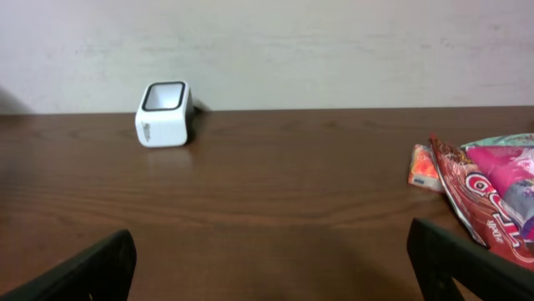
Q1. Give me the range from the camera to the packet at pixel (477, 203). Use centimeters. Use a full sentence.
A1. The depth of the packet at pixel (477, 203) is 30.0 cm.

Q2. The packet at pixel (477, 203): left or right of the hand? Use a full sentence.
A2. For alignment with the packet at pixel (477, 203), the direction of travel is right.

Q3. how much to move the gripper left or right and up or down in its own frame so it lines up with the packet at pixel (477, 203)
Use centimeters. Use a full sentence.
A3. To line the gripper up with the packet at pixel (477, 203) in its own frame, it should move 23.7 cm right and 10.8 cm down.

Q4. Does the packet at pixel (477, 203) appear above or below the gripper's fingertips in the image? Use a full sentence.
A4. In the image, the packet at pixel (477, 203) is above the gripper's fingertips.

